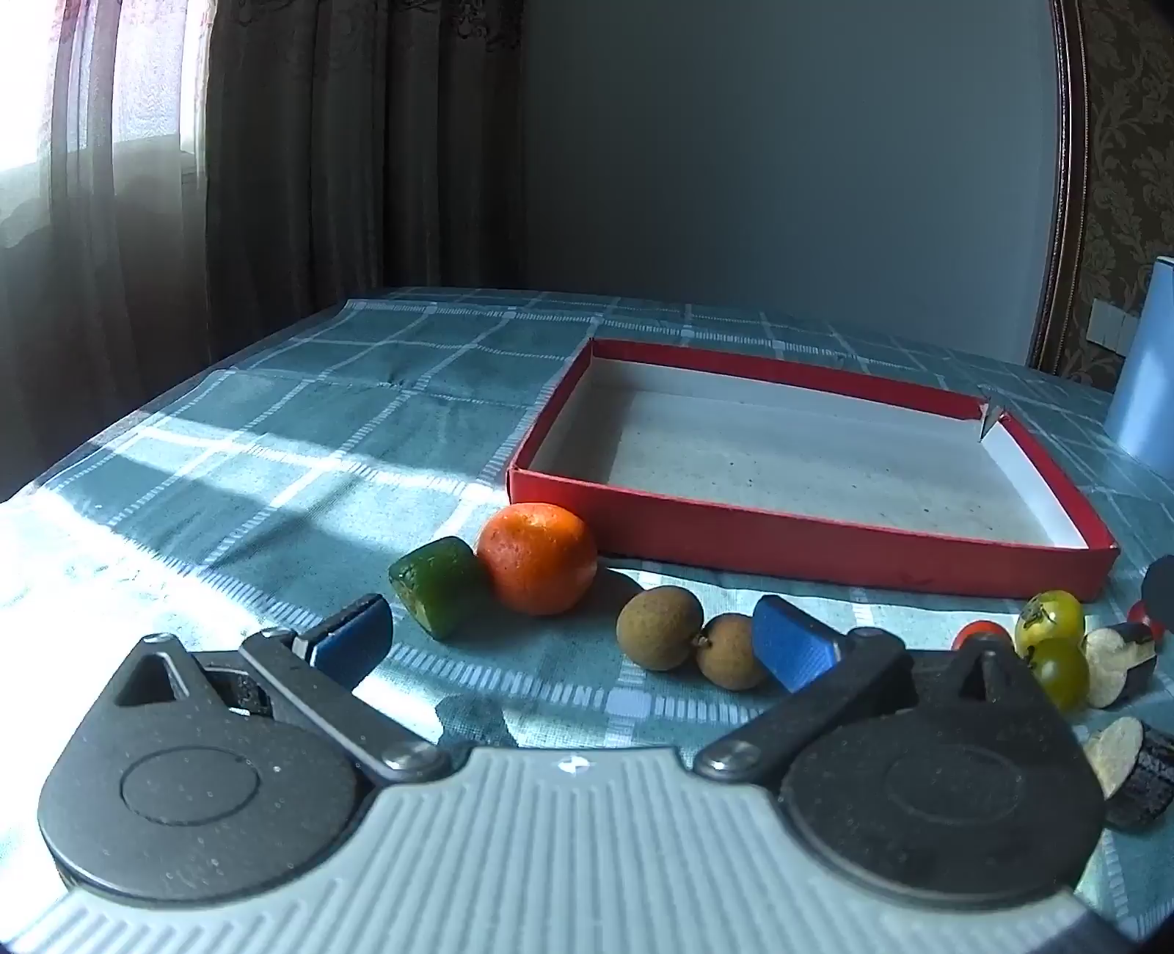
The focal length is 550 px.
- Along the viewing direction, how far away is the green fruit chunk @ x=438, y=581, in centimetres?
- 17.5 cm
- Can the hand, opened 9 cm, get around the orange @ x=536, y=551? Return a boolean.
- true
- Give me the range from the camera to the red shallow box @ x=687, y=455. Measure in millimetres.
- 300 mm
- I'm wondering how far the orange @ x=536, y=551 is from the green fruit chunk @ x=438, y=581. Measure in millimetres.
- 35 mm
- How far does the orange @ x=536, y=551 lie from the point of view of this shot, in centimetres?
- 18.5 cm
